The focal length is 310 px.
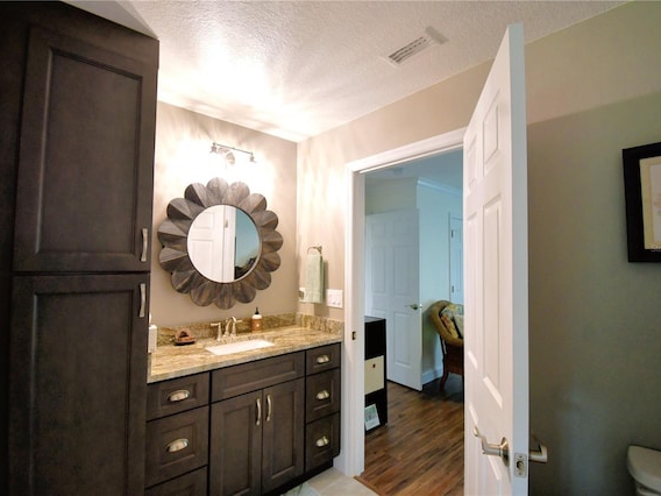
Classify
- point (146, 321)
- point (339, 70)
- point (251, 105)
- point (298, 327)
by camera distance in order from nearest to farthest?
point (146, 321) < point (339, 70) < point (251, 105) < point (298, 327)

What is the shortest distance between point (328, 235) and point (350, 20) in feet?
4.51

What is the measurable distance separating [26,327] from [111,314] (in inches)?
9.3

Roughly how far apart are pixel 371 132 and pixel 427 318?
8.32 feet

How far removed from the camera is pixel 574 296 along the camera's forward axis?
1323 millimetres

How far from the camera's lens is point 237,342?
6.86 feet

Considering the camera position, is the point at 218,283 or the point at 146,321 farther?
the point at 218,283

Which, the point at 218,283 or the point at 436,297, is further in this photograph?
the point at 436,297

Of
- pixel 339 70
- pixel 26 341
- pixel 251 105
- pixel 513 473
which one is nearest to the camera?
pixel 513 473

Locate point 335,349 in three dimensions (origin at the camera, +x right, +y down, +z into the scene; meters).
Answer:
(0.03, 0.71, 2.19)

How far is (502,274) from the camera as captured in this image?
0.99 m

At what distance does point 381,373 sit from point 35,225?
258cm

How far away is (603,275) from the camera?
1.26m

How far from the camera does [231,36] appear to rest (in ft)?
4.71

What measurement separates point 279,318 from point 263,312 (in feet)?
0.48

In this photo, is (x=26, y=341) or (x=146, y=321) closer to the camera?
(x=26, y=341)

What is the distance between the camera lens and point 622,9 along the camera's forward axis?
127cm

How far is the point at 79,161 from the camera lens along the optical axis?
111 centimetres

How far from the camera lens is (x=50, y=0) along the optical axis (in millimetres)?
1073

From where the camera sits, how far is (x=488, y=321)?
1158 mm

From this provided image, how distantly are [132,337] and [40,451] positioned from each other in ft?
1.41

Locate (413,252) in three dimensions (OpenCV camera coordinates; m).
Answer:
(0.95, 0.05, 3.64)

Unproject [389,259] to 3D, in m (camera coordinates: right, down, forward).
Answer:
(0.72, 0.14, 3.91)
